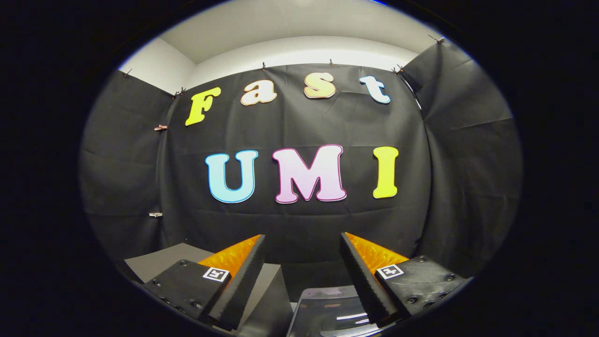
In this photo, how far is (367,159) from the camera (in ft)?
2.458

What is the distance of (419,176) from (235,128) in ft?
3.710

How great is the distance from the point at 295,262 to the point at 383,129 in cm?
99.7

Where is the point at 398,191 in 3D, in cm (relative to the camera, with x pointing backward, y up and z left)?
(-74.1, -10.4, -53.8)

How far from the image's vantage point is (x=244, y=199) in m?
0.744

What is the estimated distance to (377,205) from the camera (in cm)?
73.7

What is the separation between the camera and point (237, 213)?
29.07 inches

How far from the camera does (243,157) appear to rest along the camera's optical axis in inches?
29.71

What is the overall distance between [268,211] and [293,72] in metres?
0.972

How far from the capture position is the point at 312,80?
776 mm

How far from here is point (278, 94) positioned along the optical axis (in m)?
0.771

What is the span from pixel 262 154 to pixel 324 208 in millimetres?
440

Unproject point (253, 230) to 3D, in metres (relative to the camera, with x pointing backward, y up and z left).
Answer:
(-0.736, -0.334, 0.262)

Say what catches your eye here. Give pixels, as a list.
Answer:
- glossy dark lid (327, 308)

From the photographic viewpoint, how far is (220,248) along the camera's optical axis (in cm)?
72.2
